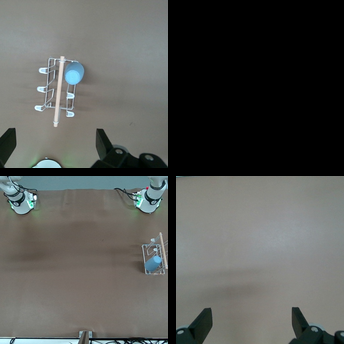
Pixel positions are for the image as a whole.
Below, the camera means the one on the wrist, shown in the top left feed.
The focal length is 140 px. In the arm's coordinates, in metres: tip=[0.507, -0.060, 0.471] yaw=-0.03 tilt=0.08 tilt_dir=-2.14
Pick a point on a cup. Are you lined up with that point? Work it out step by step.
Cup: at (74, 73)
Where the gripper would land: (66, 83)
Gap right in the image ~ 0.033 m
Gap up in the image ~ 0.056 m
Image right, in the arm's axes = (cos(yaw), sin(yaw)) = (cos(-0.03), sin(-0.03)) = (1.000, -0.030)
Image up, in the arm's axes = (-sin(yaw), cos(yaw)) = (0.030, 1.000)
Move = gap right * image right + gap up * image up = 0.033 * (1.000, -0.030) + 0.056 * (0.030, 1.000) = (0.035, 0.055) m
New position = tip + move = (0.507, -0.060) + (0.035, 0.055) = (0.542, -0.005) m
Distance to move = sqrt(0.035**2 + 0.055**2) = 0.065 m
Lined up (within 0.02 m)? 0.065 >= 0.02, so no
